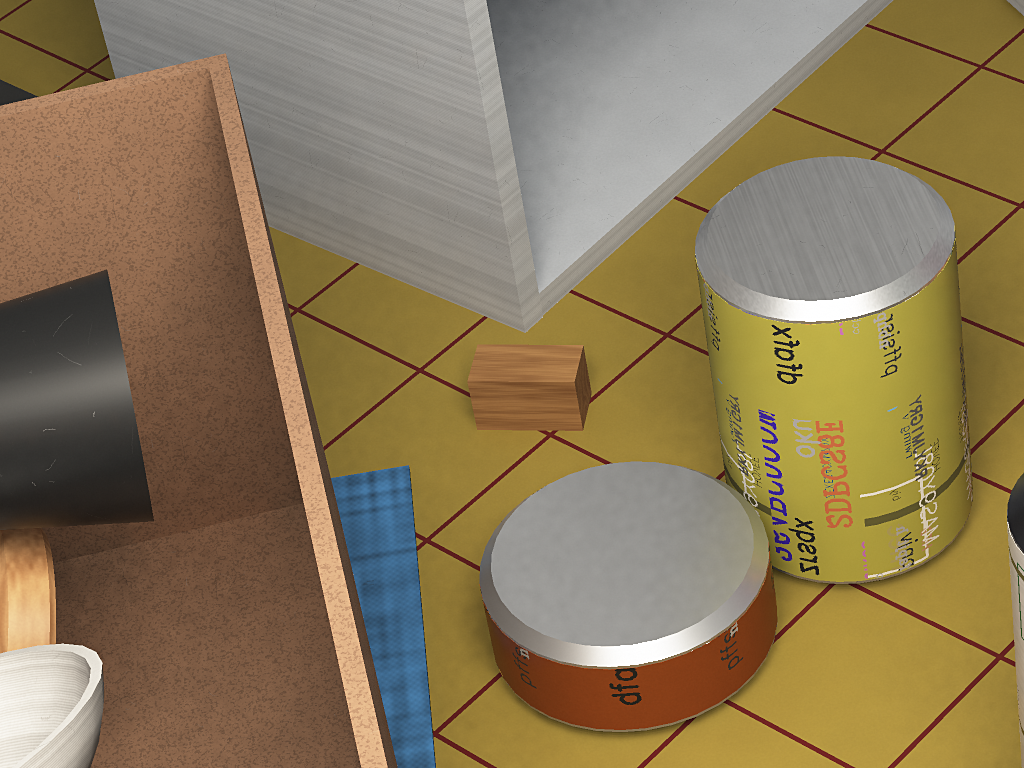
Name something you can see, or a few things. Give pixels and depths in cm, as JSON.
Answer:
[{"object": "block", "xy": [530, 387], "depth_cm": 100.5}]

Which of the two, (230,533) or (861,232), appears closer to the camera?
(861,232)

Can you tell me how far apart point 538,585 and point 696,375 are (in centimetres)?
13.9

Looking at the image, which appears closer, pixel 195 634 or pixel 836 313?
pixel 836 313

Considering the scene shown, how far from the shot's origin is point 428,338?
41.75 inches

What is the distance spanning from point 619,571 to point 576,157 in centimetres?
23.9

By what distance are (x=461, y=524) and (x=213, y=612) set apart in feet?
0.272

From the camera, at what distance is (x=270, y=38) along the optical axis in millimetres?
1050

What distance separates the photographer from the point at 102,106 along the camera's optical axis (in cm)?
89.3

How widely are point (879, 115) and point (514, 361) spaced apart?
0.619 feet

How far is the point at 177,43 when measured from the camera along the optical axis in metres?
1.089

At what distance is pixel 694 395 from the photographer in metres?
1.019

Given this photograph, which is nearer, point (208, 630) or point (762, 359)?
point (762, 359)

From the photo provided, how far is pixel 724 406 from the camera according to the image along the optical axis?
922 millimetres

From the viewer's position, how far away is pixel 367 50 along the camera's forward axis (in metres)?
1.018

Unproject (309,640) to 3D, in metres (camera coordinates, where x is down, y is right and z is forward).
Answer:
(0.077, -0.061, 0.951)

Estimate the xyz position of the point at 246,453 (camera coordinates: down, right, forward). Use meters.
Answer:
(0.022, -0.082, 0.982)

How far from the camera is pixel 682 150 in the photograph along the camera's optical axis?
1103 millimetres
